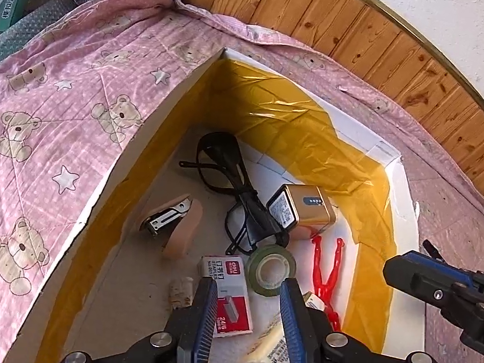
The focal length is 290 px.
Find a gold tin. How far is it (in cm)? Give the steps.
Position in the image: (300, 209)
Endpoints: (281, 185), (320, 230)
Span in the image = √((320 - 281)² + (230 - 185)²) = 60 px
Real span ≈ 6.0 cm
Depth = focal length · real span / span in the image = 290 · 6.0 / 60 = 29.0 cm
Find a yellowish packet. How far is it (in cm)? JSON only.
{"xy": [270, 353], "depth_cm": 18.0}
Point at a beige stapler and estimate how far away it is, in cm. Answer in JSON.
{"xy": [173, 227], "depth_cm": 24.0}
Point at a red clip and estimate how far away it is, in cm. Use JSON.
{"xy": [329, 289], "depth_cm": 26.8}
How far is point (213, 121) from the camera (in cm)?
30.7
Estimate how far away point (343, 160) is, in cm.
30.6
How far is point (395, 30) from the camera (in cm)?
42.9
